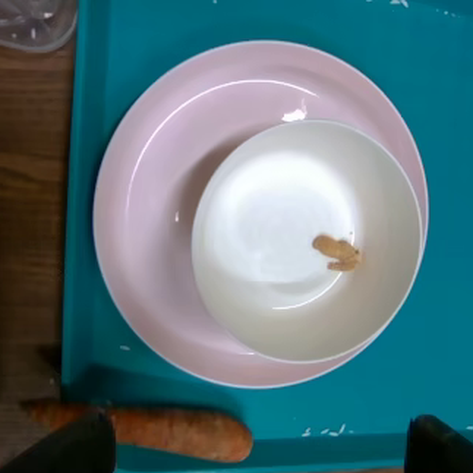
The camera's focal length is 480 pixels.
Relative to my fingers, the white bowl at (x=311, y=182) is on my right.
The image puts the white bowl at a depth of 11 inches.
